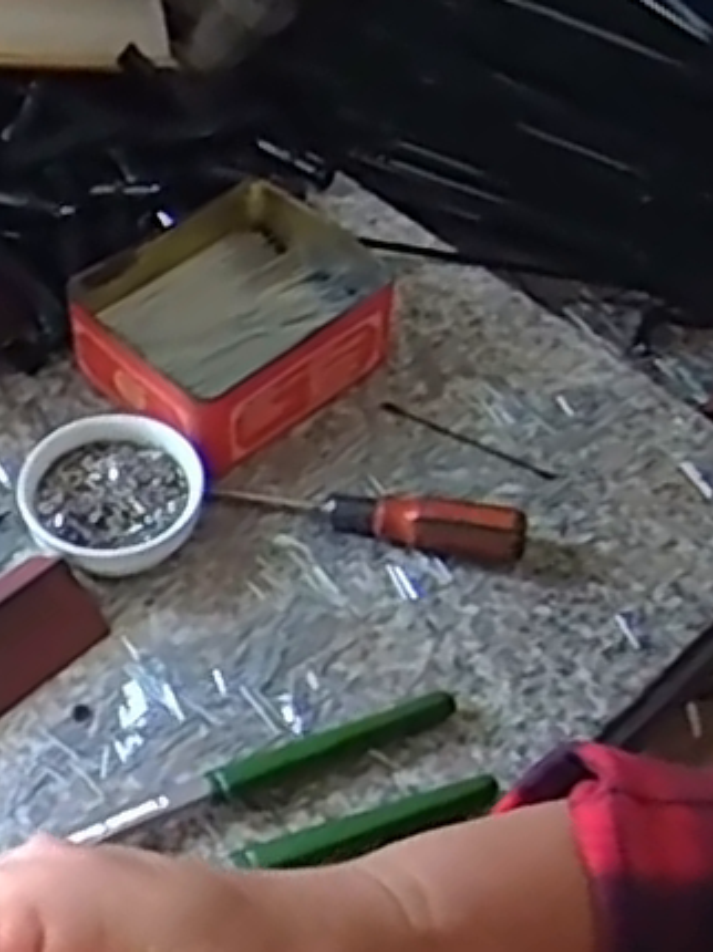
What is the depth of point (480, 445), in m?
0.591
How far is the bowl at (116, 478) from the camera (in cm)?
54.6
